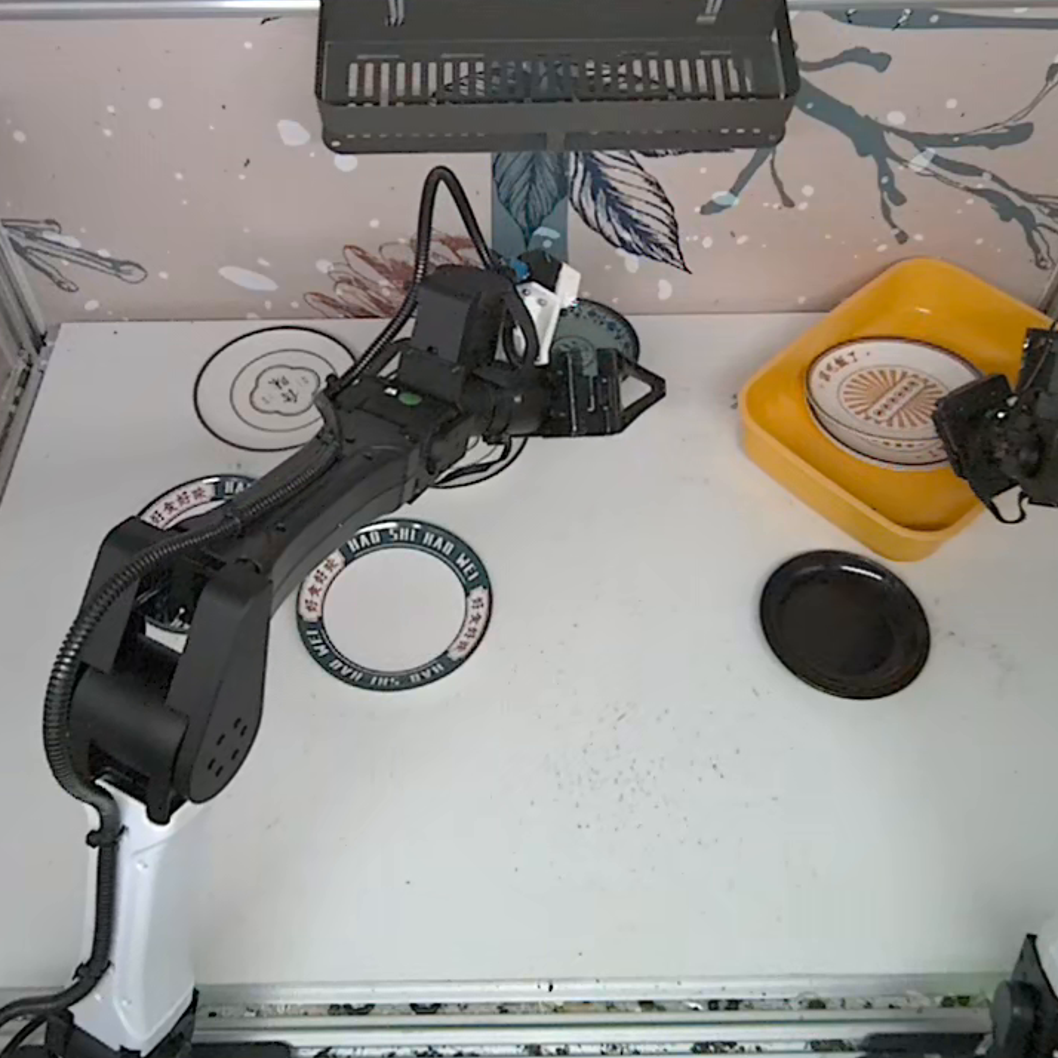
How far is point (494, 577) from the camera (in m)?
1.014
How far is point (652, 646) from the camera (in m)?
0.969
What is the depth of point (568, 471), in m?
1.094
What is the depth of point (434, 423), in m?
0.715
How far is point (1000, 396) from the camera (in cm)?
96.4
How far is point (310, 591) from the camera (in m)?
0.994
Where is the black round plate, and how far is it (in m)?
(836, 618), 0.968 m
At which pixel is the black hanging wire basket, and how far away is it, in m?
(477, 73), 1.078 m
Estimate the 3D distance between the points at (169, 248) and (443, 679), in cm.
58.2
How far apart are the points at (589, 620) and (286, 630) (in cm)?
27.8
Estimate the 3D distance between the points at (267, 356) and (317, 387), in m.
0.077
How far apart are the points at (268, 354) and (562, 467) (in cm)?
35.6
